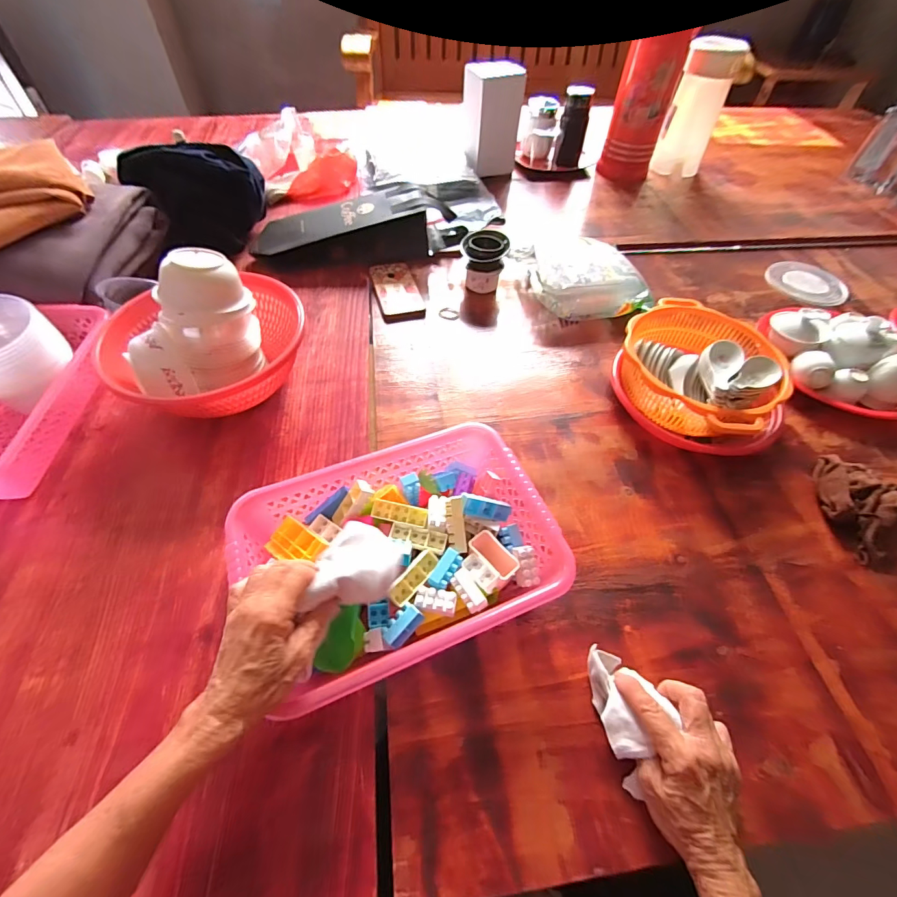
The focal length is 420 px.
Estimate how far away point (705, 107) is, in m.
0.991
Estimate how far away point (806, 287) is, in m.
0.824
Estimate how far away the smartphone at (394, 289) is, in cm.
78.3
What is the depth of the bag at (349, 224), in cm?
81.3
